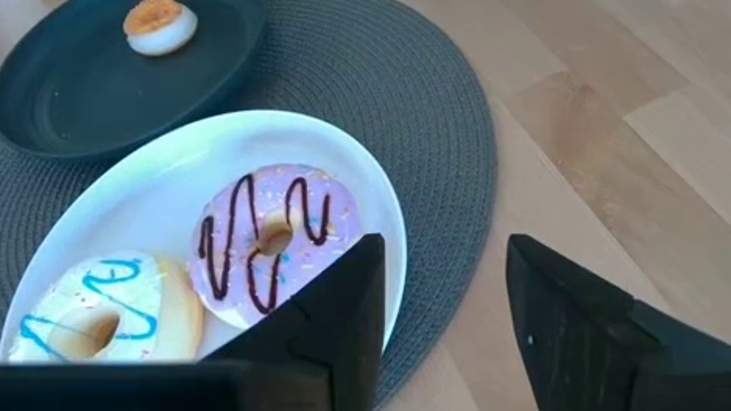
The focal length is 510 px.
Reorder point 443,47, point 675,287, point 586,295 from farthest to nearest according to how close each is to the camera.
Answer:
point 443,47 → point 675,287 → point 586,295

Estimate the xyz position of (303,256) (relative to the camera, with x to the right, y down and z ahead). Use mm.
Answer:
(-26, 22, 224)

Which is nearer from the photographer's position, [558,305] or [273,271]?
[558,305]

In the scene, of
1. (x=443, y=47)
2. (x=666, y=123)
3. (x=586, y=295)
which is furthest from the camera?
(x=443, y=47)

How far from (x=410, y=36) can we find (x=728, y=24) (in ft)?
0.65

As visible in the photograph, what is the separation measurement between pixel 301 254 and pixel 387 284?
0.04 meters

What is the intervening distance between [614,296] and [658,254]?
18.1 cm

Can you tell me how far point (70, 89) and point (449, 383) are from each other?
33.3 cm

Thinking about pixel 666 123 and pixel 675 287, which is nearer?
pixel 675 287

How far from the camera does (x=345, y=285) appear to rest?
79 millimetres

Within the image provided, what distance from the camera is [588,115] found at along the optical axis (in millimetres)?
272

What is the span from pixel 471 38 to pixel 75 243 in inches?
10.33

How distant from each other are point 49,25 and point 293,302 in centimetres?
41.6

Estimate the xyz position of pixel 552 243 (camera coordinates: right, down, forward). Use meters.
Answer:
(0.090, 0.018, 0.238)

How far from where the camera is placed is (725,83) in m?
0.26

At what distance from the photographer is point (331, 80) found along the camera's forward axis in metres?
0.33

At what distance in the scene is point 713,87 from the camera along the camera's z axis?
263 mm

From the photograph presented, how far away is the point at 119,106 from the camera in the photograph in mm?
353

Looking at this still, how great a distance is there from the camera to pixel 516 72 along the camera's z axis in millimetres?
300

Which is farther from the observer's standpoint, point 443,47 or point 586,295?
point 443,47

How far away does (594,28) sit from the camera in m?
0.30

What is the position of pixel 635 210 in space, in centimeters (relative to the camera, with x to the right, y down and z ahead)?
(13.3, 0.3, 23.9)

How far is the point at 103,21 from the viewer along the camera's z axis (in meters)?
0.40
